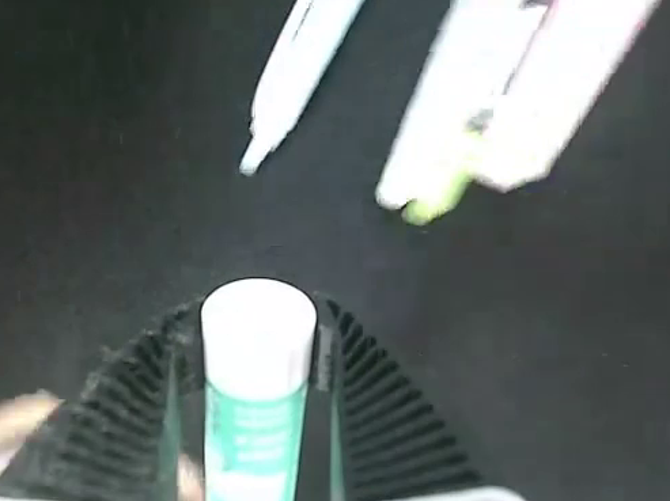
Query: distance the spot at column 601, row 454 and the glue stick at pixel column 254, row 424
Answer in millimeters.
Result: 161 millimeters.
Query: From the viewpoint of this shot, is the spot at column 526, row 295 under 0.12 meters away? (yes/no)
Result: No.
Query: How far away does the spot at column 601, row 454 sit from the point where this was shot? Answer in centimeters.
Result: 23.3 centimeters.
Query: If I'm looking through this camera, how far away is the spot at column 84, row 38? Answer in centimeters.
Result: 16.7 centimeters.
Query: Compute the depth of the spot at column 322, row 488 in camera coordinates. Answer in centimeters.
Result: 23.7 centimeters.
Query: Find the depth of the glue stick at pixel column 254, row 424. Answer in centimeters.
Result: 12.8 centimeters.
